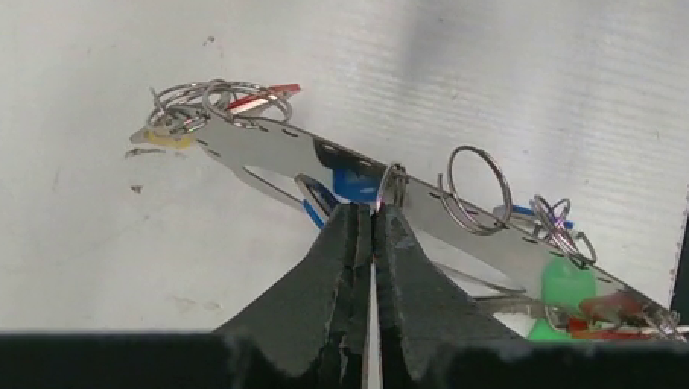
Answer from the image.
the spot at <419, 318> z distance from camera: 0.085m
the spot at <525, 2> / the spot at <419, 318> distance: 0.220m
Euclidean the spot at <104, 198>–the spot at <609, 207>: 0.217m
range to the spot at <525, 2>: 0.270m
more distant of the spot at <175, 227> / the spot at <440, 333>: the spot at <175, 227>
